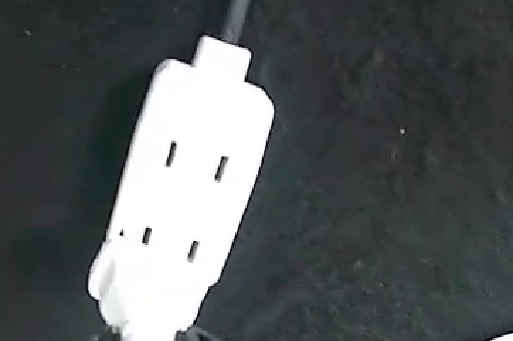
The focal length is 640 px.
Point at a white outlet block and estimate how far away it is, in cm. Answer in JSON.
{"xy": [186, 190], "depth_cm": 14.8}
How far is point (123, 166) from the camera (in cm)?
16.5
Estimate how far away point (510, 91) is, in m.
0.161
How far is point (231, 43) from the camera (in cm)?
15.3
